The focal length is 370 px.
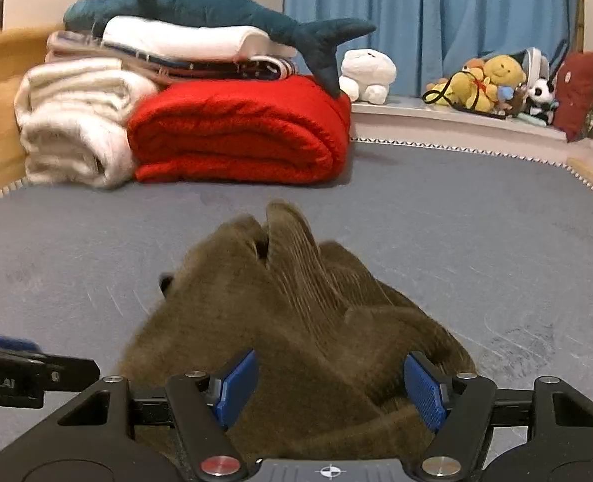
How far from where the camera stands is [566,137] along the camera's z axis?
114.0 centimetres

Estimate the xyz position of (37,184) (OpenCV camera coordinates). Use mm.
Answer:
(-947, -222, 1126)

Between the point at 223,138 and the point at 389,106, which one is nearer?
the point at 223,138

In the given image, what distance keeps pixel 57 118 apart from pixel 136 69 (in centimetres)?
30.3

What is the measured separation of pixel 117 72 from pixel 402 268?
3.222ft

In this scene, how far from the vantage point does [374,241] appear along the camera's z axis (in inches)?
21.45

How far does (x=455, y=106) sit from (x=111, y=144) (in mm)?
1190

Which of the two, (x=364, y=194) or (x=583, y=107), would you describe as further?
(x=583, y=107)

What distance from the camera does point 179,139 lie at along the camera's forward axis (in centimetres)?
92.4

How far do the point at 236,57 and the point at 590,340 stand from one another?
97.4 centimetres

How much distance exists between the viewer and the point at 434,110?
1.249 meters

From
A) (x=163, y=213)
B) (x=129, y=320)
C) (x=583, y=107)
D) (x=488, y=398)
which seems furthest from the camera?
(x=583, y=107)

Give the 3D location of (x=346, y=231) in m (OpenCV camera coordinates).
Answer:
(0.076, -0.015, 0.579)

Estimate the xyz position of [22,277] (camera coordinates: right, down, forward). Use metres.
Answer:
(-0.489, 0.051, 0.534)

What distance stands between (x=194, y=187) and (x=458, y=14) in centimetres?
184.4

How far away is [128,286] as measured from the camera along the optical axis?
0.479m

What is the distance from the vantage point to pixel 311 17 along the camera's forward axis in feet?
6.127

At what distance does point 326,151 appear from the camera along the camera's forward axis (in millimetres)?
815

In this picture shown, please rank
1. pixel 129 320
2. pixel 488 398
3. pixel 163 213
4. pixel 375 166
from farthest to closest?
1. pixel 375 166
2. pixel 163 213
3. pixel 129 320
4. pixel 488 398

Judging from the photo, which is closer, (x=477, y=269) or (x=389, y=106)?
(x=477, y=269)

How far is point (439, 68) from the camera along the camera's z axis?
1797 millimetres

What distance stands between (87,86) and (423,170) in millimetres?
1022

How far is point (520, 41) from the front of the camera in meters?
1.644
